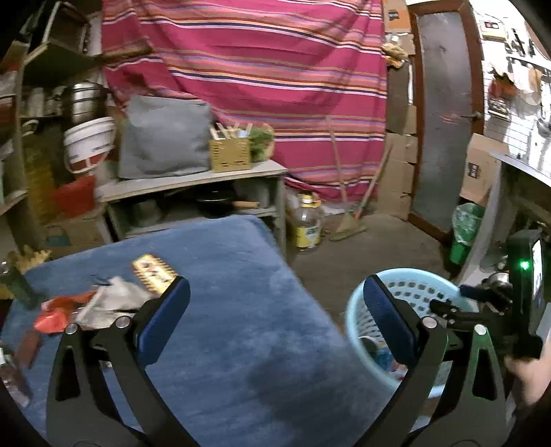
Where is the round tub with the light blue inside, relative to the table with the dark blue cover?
To the right of the table

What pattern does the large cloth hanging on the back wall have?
It has horizontal stripes in pink, red and other colours.

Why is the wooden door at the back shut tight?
The wooden door isn't shut; it is standing open.

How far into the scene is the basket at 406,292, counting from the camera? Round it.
34 cm

